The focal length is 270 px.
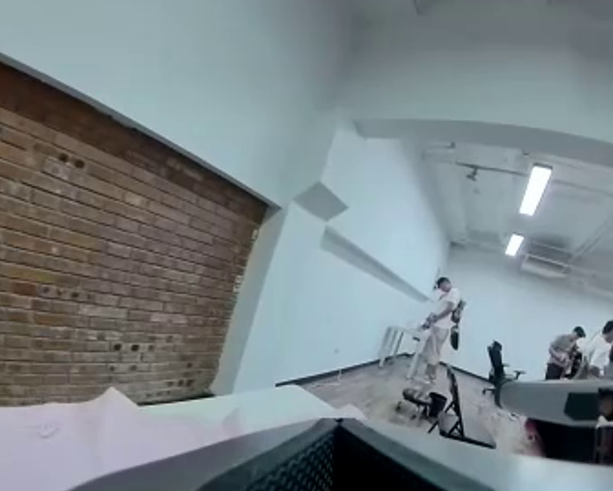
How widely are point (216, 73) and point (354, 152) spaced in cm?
99.7

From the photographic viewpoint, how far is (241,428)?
16.07 inches

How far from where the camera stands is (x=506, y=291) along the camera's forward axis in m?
4.827

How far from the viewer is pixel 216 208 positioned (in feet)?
5.014

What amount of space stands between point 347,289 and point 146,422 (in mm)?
2659

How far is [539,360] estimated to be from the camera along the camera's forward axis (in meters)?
3.982

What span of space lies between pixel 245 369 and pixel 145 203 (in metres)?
1.126

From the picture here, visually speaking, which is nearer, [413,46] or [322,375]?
[413,46]

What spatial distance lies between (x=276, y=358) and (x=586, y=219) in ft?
15.395

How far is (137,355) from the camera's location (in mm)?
1262

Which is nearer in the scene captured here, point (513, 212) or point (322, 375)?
point (322, 375)

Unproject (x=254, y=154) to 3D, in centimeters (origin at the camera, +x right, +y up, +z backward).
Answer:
(-28.6, 50.3, -150.4)

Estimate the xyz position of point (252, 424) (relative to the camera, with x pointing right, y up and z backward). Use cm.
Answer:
(-10.6, -32.5, -44.0)

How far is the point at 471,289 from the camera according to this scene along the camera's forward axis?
17.185 feet

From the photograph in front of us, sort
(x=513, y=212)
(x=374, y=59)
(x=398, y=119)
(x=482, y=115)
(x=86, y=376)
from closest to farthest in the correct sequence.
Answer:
(x=86, y=376) → (x=482, y=115) → (x=398, y=119) → (x=374, y=59) → (x=513, y=212)

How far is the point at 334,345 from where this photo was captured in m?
2.938

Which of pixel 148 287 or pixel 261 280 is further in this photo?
pixel 261 280

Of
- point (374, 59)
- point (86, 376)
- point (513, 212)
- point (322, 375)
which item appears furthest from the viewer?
point (513, 212)

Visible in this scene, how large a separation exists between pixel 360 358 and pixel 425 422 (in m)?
1.413

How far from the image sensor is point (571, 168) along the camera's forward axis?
2.286 meters

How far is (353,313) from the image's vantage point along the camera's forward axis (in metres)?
3.123

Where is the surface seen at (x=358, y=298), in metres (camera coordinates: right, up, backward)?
(0.614, -0.622, -3.167)

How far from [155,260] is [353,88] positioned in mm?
1666
